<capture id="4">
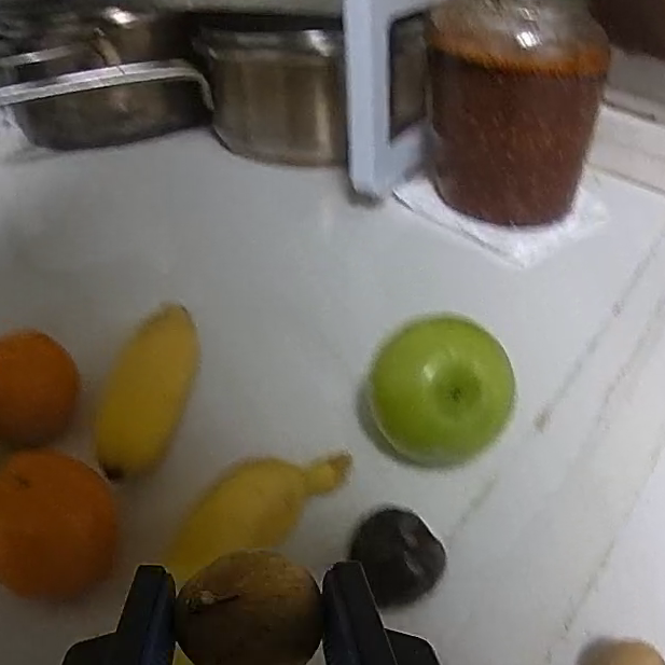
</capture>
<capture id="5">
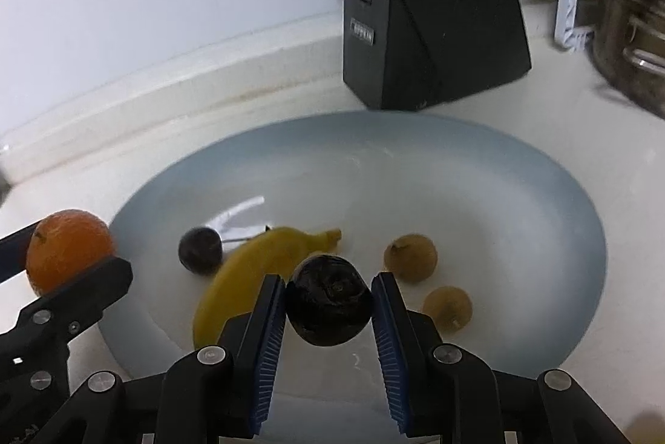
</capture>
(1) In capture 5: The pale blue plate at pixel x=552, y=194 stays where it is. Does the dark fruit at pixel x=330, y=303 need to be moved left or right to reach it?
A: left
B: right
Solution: B
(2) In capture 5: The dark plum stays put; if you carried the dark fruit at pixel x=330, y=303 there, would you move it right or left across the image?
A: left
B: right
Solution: A
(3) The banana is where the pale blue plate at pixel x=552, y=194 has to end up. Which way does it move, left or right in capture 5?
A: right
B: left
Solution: B
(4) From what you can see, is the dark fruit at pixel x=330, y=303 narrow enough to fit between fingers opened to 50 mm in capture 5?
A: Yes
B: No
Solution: A
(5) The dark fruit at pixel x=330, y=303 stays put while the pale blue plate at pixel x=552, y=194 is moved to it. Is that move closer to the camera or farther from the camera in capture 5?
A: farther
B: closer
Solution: B
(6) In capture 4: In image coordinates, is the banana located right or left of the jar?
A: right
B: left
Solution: B
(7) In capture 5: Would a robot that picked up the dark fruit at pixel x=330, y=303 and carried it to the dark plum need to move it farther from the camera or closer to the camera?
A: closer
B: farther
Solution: B
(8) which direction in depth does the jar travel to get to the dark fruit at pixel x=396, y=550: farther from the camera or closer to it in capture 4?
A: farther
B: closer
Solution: B
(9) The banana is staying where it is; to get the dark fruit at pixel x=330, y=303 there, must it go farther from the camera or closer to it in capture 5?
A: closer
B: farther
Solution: B
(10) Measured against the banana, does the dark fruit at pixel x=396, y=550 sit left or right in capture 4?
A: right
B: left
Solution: A
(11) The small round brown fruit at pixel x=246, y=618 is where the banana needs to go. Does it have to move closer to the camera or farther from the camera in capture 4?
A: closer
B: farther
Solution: A
